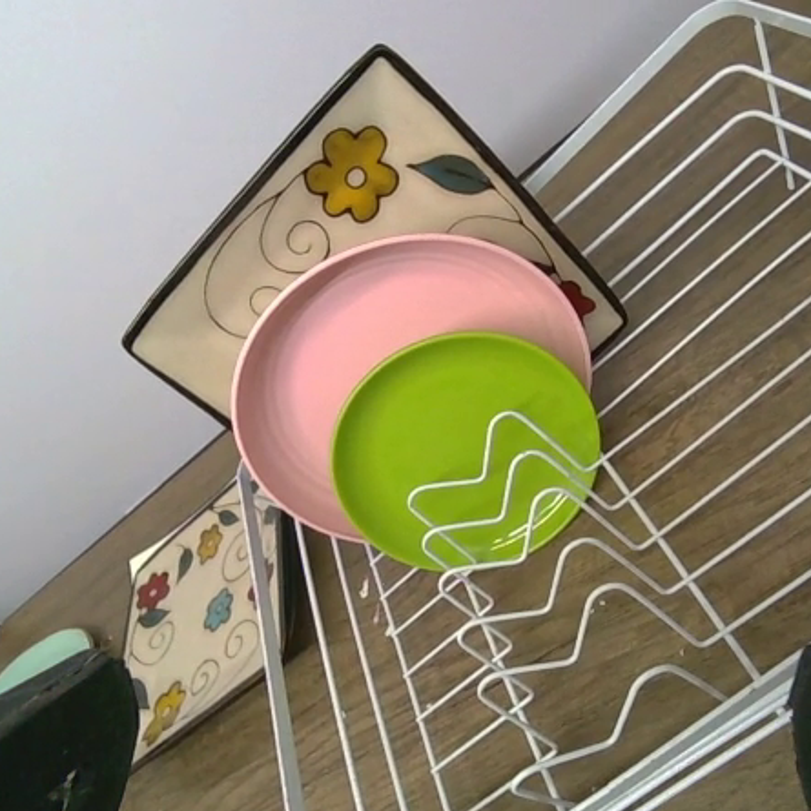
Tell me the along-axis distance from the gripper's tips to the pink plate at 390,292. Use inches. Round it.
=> 12 in
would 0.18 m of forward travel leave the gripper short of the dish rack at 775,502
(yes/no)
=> Yes
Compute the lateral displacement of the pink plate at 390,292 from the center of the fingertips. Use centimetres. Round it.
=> 4 cm left
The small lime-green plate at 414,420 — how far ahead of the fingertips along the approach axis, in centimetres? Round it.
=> 29 cm
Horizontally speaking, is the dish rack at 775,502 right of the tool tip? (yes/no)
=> Yes
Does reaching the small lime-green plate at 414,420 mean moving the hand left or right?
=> Left
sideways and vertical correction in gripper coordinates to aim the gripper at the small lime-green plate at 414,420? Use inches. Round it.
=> 1 in left; 3 in down
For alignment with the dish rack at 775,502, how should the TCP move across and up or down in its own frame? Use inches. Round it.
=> 6 in right; 4 in down
